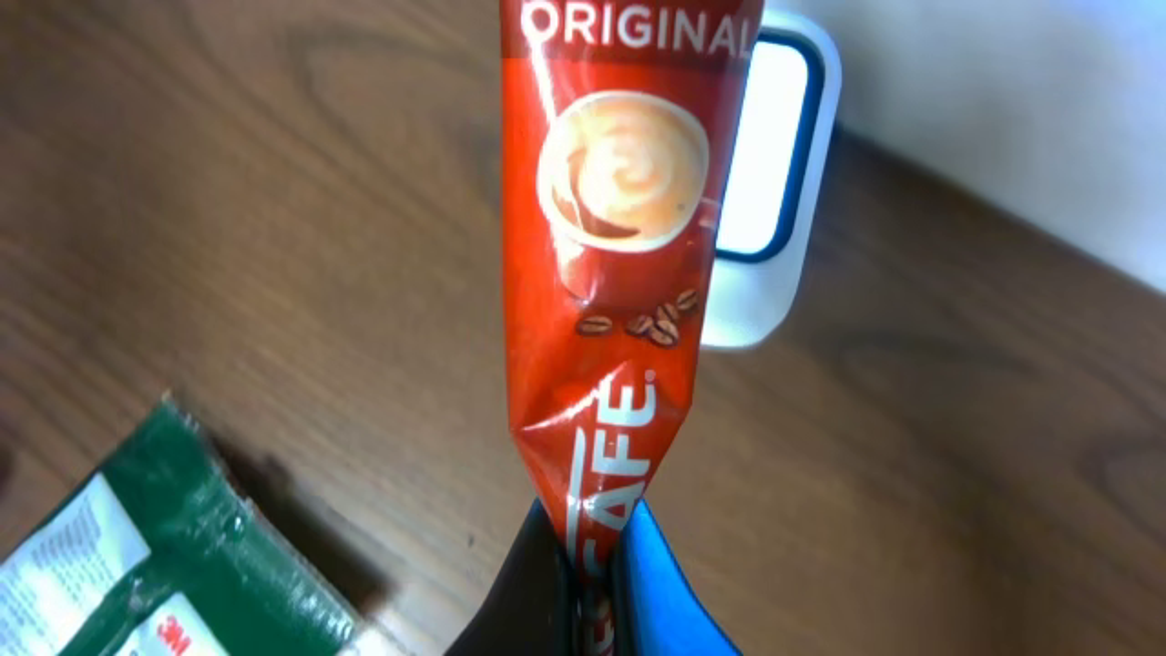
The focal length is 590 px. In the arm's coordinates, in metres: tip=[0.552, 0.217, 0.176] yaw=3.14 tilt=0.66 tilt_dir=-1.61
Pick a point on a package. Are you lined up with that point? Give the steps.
Package: at (155, 573)
Where the gripper would land if lowered vertically: (570, 491)
Error right in the image ≈ -0.173 m
Error up in the image ≈ -0.033 m
Image right, in the arm's axes = (cos(yaw), sin(yaw)) = (cos(3.14), sin(3.14)) = (-1.000, 0.002)
Image up, in the arm's axes = (-sin(yaw), cos(yaw)) = (-0.002, -1.000)
Move = error right × image right + error up × image up = -0.173 × (-1.000, 0.002) + (-0.033) × (-0.002, -1.000) = (0.173, 0.033) m
Target = tip + move = (0.552, 0.217) + (0.173, 0.033) = (0.725, 0.250) m
Length of the move = √(0.173² + 0.033²) = 0.176 m
Lined up (within 0.02 m)? 0.176 ≥ 0.02, so no
